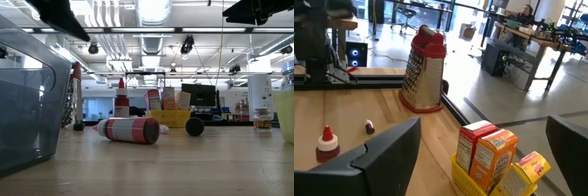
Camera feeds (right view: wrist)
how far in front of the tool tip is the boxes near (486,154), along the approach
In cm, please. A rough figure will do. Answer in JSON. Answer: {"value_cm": 21}
